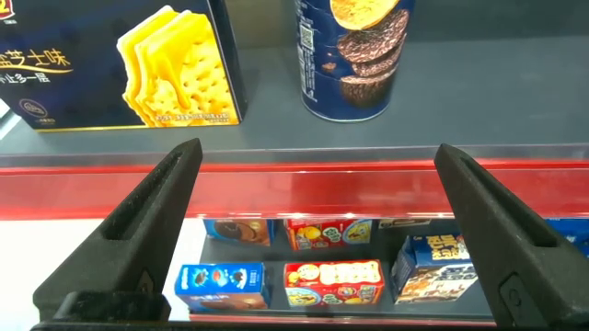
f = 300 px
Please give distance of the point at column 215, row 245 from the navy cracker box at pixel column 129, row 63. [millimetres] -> Approximately 449 millimetres
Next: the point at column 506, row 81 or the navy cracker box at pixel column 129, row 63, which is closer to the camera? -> The navy cracker box at pixel column 129, row 63
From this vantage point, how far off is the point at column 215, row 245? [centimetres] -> Approximately 57.0 centimetres
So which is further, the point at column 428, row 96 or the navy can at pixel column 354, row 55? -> The point at column 428, row 96
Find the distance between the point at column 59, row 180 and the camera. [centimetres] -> Approximately 20.4 centimetres
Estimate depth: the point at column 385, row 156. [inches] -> Approximately 7.6 inches
